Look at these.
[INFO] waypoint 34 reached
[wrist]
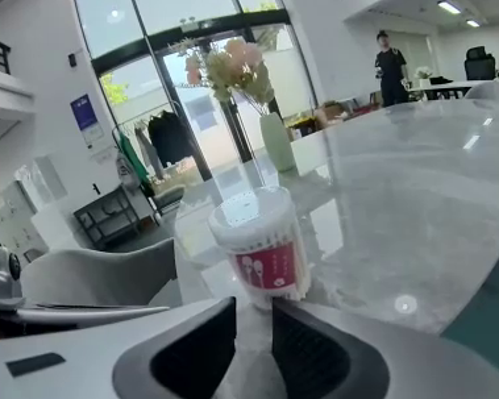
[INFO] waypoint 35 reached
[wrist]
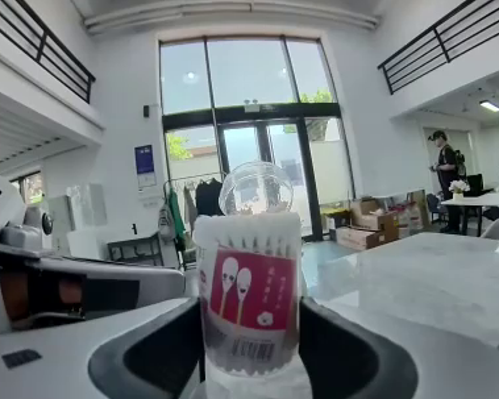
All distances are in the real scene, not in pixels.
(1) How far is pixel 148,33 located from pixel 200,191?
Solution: 324.9 centimetres
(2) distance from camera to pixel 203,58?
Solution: 330.3 centimetres
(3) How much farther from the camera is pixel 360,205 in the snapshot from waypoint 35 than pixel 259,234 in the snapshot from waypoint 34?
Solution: 296.7 centimetres
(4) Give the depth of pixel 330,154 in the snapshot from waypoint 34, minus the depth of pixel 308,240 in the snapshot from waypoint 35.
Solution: -317.1 centimetres
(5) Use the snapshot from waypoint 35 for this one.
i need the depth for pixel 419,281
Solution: 46.9 centimetres
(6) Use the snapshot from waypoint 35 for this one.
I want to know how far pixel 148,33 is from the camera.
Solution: 289.6 centimetres
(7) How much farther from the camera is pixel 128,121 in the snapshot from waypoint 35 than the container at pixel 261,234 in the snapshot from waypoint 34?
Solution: 274.0 centimetres
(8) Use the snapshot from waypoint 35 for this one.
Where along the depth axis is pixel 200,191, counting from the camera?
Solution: 291.2 centimetres
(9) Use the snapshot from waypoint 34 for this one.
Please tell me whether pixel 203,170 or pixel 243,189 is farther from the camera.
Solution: Pixel 203,170
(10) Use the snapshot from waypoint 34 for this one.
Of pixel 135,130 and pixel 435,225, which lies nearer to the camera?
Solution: Pixel 435,225
